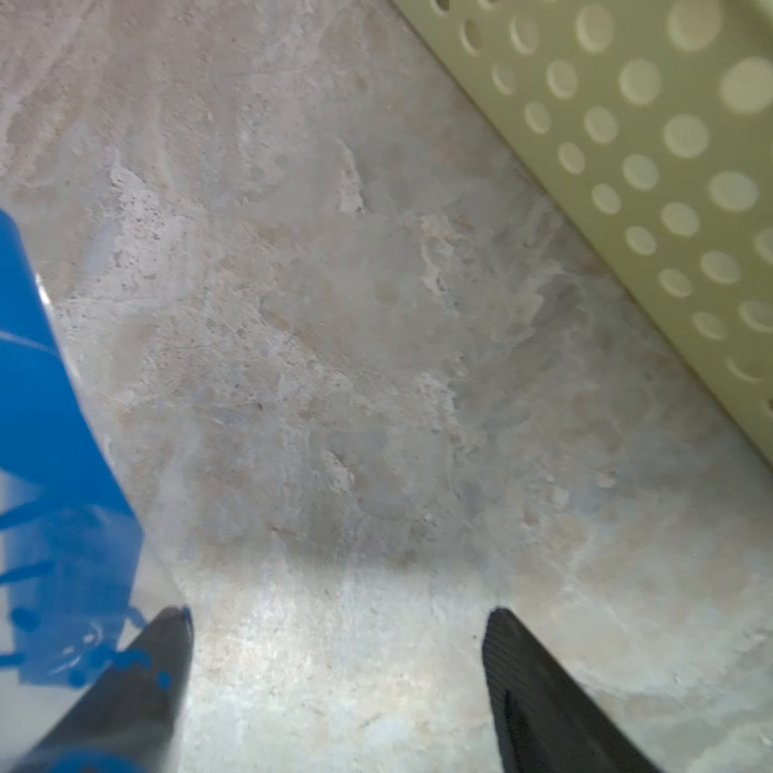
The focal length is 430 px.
Prompt: From the hand camera, give the perforated green basket at pixel (x=756, y=146)'s vertical offset from the gripper centerline. Give it in millimetres. No need to be exact. Return JSON. Use signs: + is up.
Response: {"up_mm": 89}

Prompt: Lateral shift needed to align the end effector with the perforated green basket at pixel (x=756, y=146) (millimetres)? No need to be exact. Return JSON. Count right as positive.
Response: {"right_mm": 80}

Prompt: What's the along-axis gap between the gripper tips and the perforated green basket at pixel (x=756, y=146) (millimetres)? No need to be exact. Return JSON.
Response: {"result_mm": 33}

